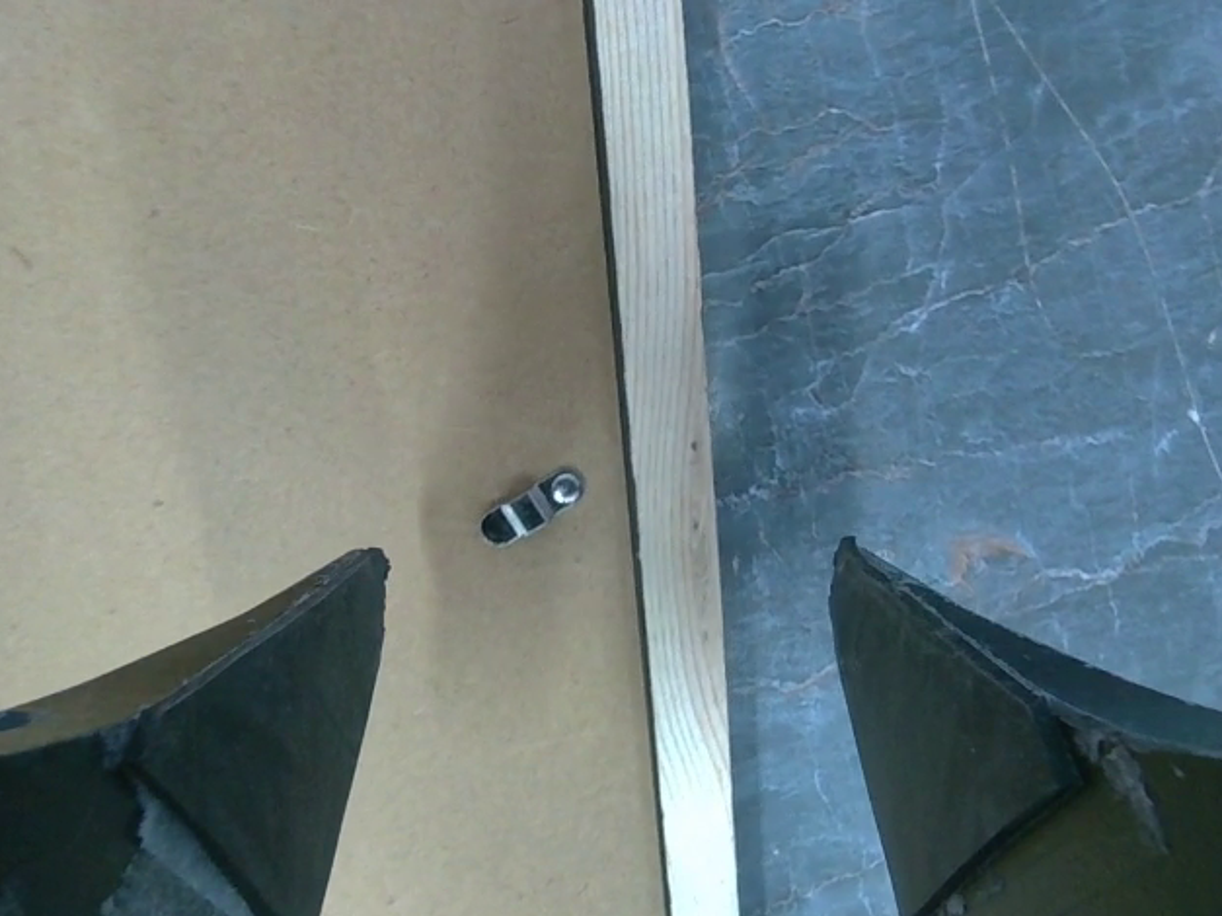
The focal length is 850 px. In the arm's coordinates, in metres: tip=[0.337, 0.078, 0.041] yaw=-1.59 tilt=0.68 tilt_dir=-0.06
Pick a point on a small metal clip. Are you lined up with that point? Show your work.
Small metal clip: pixel (519, 517)
Spot straight below the gripper: (603, 522)
Error right in the image ≈ -0.017 m
Error up in the image ≈ 0.003 m
Image right, in the arm's axes = (cos(yaw), sin(yaw)) = (cos(-1.59), sin(-1.59)) = (-0.019, -1.000)
Image up, in the arm's axes = (-sin(yaw), cos(yaw)) = (1.000, -0.019)
Move = error right × image right + error up × image up = -0.017 × (-0.019, -1.000) + 0.003 × (1.000, -0.019) = (0.003, 0.017) m
Target = tip + move = (0.337, 0.078) + (0.003, 0.017) = (0.340, 0.095) m
Distance to move = √(0.003² + 0.017²) = 0.017 m
Lined up (within 0.02 m)? 0.017 < 0.02, so yes
